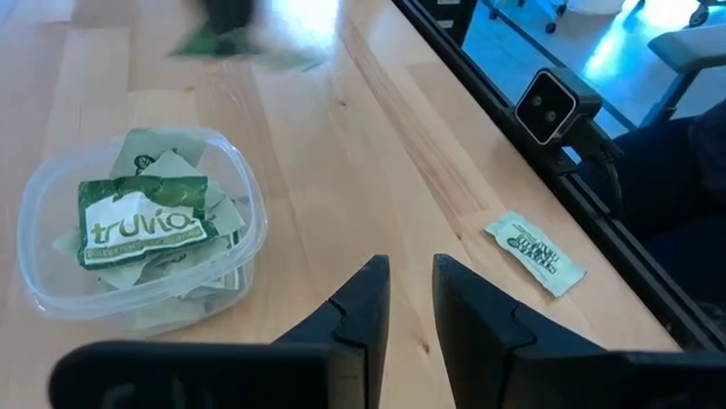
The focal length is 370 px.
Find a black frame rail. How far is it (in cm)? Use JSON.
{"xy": [676, 311], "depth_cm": 21.4}
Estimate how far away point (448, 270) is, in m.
0.09
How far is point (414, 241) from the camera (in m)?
0.23
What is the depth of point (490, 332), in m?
0.06
